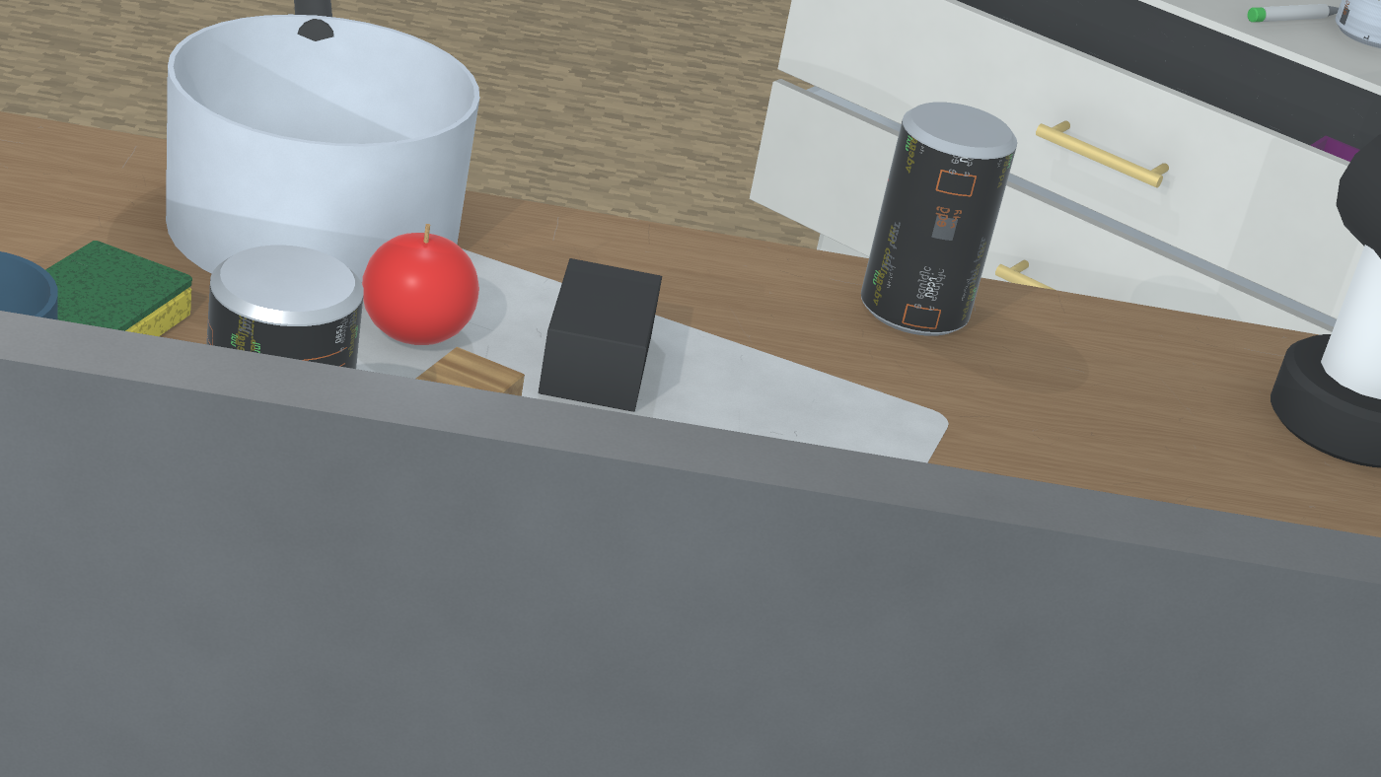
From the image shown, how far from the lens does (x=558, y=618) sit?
50.4 cm

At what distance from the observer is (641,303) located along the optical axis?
1.122 metres

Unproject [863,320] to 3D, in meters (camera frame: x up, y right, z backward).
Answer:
(0.039, 0.101, -1.232)

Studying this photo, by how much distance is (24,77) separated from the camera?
2883 mm

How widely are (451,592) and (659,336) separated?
680mm

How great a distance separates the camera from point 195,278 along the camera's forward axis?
1.146 metres

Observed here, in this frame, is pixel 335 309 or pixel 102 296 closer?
pixel 335 309

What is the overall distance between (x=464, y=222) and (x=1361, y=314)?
1.692ft

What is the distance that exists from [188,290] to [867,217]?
93.5 cm

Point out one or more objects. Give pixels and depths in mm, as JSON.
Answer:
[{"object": "can", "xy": [937, 218], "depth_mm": 1185}]

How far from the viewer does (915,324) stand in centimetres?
122.0

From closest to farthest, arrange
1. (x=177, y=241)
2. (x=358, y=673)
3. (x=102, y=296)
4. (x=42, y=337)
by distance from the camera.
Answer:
(x=42, y=337), (x=358, y=673), (x=102, y=296), (x=177, y=241)

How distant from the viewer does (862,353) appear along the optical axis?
1199 millimetres

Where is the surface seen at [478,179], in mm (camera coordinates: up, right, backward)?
(281, -285, -2849)

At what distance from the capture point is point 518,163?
2913 millimetres

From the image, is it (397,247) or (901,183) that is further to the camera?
(901,183)

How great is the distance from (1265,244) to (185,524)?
53.27 inches

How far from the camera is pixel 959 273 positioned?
47.47 inches
